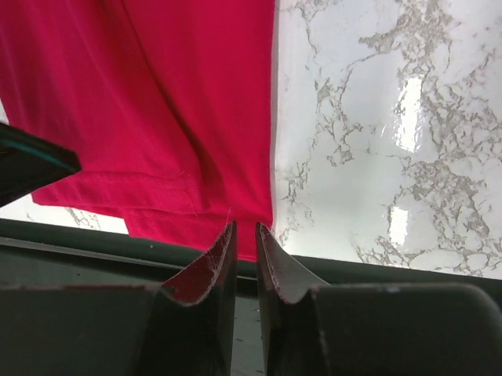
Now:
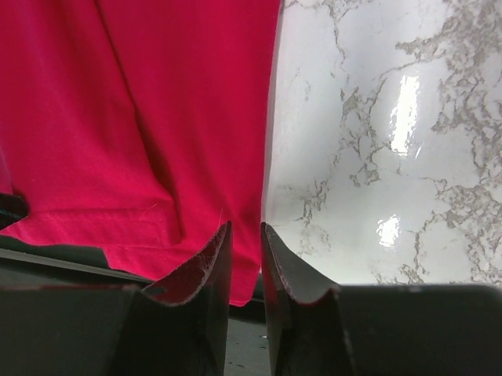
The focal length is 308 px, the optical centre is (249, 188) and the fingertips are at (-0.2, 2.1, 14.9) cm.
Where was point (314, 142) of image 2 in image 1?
[294, 128]
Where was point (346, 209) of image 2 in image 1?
[325, 187]
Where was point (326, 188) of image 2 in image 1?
[307, 168]
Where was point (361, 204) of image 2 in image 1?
[338, 181]
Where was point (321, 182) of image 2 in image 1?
[303, 164]
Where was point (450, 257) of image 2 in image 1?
[419, 227]
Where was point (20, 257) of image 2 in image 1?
[37, 247]
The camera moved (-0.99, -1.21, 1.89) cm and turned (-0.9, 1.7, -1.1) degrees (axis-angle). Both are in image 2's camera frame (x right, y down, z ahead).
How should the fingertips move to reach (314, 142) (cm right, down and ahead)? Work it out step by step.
Match in image 1: (294, 128)
Lens distortion: small
Corrected for the turn = (294, 128) rotated by (0.9, -1.7, 1.1) degrees = (286, 124)
Disparity in x = 286 - 314 = -28 px
Pixels from centre = 286 - 249 = 37 px
Depth = (focal length * move right - pixels from centre * move ahead) / disparity = (308 * (-0.99) - 37 * 1.89) / (-28) = (-304.92 - 69.93) / (-28) = -374.85 / (-28) = 13.4 cm
Right of the camera = (x - centre x) * depth / focal length = (314 - 249) * 13.4 / 308 = 2.8 cm
Down from the camera = (y - centre y) * depth / focal length = (142 - 188) * 13.4 / 308 = -2.0 cm
From the fingertips = (right, down, depth) - fingertips = (2.8, -2.0, 13.4) - (-0.2, 2.1, 14.9) = (3.0, -4.1, -1.5) cm
Would closing now pinch that exact spot? no
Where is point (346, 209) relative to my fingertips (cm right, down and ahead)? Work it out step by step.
Match in image 1: (325, 187)
Lens distortion: small
Corrected for the turn = (325, 187) rotated by (0.9, -1.7, 1.1) degrees = (315, 184)
Disparity in x = 315 - 346 = -31 px
Pixels from centre = 315 - 249 = 66 px
Depth = (focal length * move right - pixels from centre * move ahead) / disparity = (308 * (-0.99) - 66 * 1.89) / (-31) = (-304.92 - 124.74) / (-31) = -429.66 / (-31) = 13.9 cm
Right of the camera = (x - centre x) * depth / focal length = (346 - 249) * 13.9 / 308 = 4.4 cm
Down from the camera = (y - centre y) * depth / focal length = (209 - 188) * 13.9 / 308 = 0.9 cm
From the fingertips = (right, down, depth) - fingertips = (4.4, 0.9, 13.9) - (-0.2, 2.1, 14.9) = (4.6, -1.2, -1.0) cm
Would closing now pinch that exact spot? maybe
